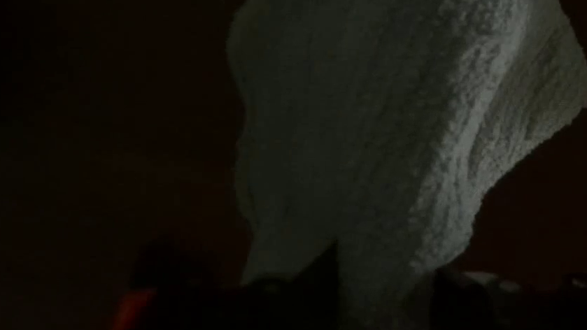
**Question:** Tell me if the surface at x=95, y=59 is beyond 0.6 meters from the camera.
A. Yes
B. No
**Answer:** B

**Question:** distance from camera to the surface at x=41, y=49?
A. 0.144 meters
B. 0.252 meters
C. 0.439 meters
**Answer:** B

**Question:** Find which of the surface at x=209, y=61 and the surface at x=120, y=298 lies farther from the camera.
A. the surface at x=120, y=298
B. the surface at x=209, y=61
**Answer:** A

